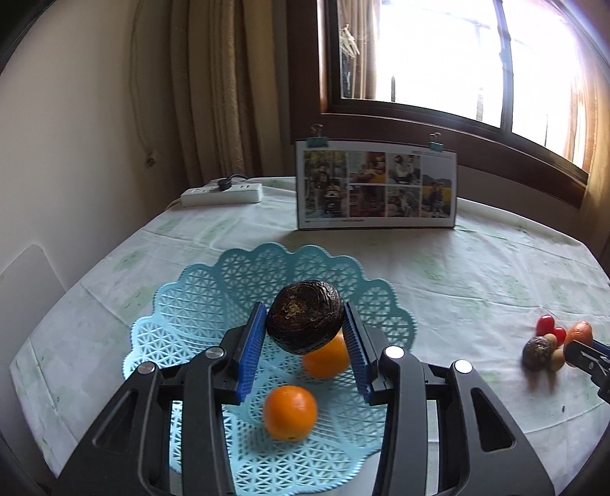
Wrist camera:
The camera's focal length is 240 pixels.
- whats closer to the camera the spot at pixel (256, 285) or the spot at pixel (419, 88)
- Depth-wise, of the spot at pixel (256, 285) and the spot at pixel (419, 88), the nearer is the spot at pixel (256, 285).
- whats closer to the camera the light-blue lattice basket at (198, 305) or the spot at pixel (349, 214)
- Depth-wise, of the light-blue lattice basket at (198, 305) and the spot at pixel (349, 214), the nearer is the light-blue lattice basket at (198, 305).
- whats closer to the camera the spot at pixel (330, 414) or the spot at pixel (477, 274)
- Depth-wise, of the spot at pixel (330, 414) and the spot at pixel (477, 274), the nearer is the spot at pixel (330, 414).
